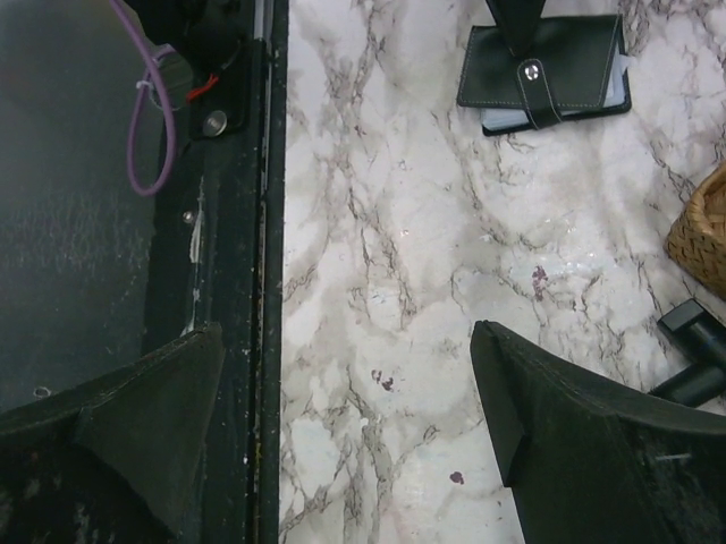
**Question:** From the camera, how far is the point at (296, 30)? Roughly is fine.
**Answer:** ~46cm

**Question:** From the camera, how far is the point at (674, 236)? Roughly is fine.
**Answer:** ~27cm

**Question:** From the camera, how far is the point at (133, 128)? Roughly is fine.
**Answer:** ~51cm

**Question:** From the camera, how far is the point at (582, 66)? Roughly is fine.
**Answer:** ~31cm

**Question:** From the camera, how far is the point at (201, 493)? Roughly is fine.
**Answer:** ~37cm

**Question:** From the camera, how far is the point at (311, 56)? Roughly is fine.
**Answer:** ~44cm

